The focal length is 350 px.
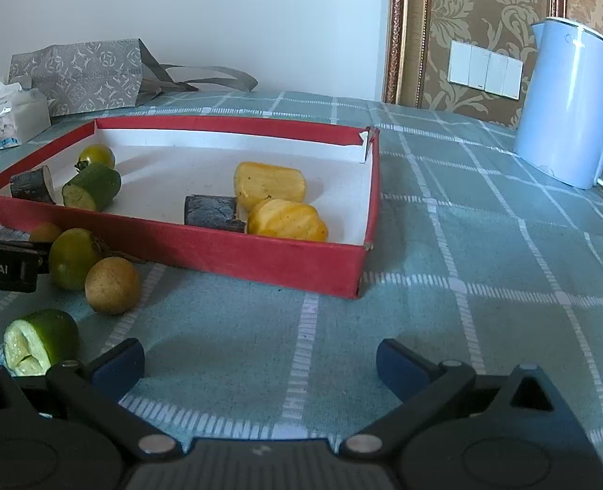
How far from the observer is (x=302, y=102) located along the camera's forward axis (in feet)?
1.793

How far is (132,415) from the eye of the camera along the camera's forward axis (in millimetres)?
60

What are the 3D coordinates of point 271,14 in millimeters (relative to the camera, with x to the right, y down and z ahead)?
(-52, -512, 665)

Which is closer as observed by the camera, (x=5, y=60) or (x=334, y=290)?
(x=334, y=290)

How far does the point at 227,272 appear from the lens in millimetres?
193

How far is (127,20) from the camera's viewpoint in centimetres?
66.4

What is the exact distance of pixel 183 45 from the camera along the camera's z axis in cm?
70.7

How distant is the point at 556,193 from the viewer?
35.7 cm

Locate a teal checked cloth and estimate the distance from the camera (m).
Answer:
[484,326], 0.179 m

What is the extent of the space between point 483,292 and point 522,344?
0.045 m

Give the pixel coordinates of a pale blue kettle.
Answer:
(574,103)

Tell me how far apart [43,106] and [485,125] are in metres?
0.768

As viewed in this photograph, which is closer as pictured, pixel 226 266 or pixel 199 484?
pixel 199 484

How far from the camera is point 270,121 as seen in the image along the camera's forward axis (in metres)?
0.333

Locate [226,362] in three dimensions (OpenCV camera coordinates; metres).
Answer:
(-0.033, 0.053, 0.151)

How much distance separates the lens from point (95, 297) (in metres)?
0.154

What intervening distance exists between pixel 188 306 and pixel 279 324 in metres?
0.049

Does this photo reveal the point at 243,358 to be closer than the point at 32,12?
Yes

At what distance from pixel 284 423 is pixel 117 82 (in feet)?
1.855
